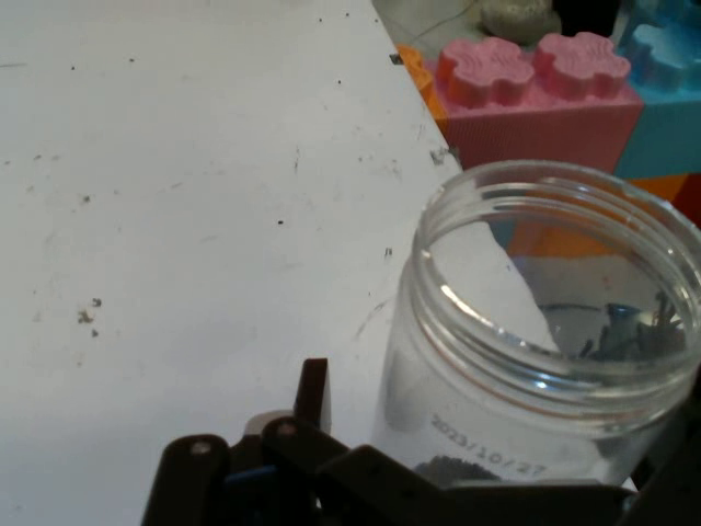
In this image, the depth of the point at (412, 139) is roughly 18 inches.
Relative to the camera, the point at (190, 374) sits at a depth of 13 inches.
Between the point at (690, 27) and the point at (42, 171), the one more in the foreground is the point at (42, 171).
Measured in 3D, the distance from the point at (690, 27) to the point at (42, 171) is 39 inches.
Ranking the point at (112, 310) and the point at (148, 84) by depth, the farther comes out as the point at (148, 84).
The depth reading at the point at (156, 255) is 15 inches.
